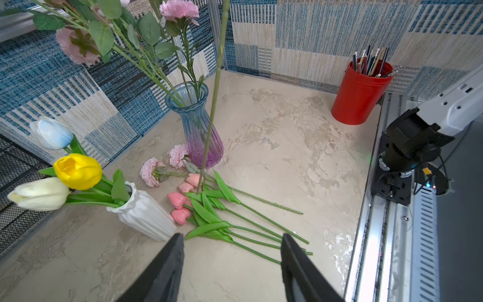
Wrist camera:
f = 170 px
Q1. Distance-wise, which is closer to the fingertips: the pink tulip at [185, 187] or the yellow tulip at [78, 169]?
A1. The yellow tulip.

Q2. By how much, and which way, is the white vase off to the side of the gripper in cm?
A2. It comes to 16.3 centimeters left.

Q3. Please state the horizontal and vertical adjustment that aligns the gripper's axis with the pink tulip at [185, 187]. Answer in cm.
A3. Move the gripper 13.0 centimeters left and 21.0 centimeters down.

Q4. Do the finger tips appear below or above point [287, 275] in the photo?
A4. The finger tips appear above point [287, 275] in the photo.

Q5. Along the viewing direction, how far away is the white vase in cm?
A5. It's roughly 30.1 centimeters from the lens.

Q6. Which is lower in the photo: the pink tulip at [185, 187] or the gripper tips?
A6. In the photo, the gripper tips appear lower than the pink tulip at [185, 187].

